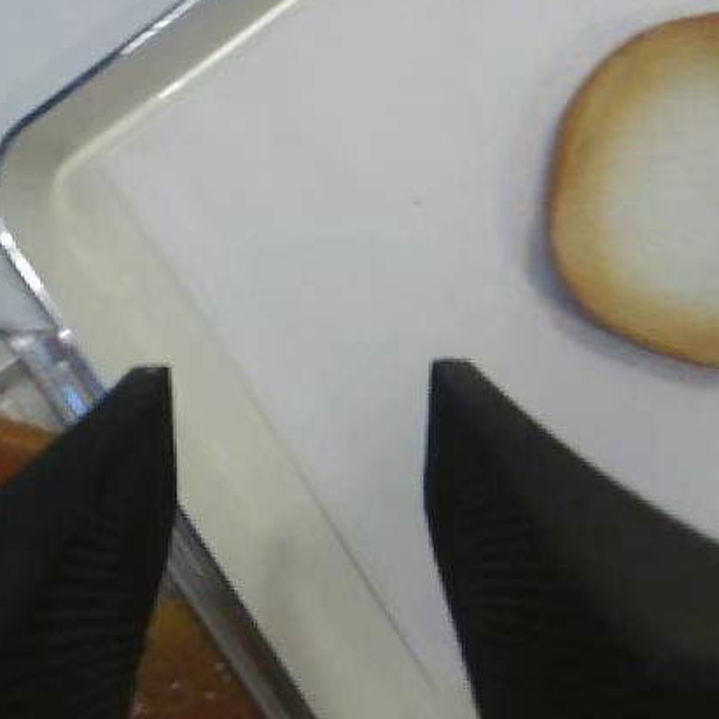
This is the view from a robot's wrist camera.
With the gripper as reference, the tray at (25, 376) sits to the left.
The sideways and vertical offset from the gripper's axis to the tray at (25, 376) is 3.1 inches left and 2.2 inches down.
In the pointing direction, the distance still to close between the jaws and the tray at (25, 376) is 4.8 inches.
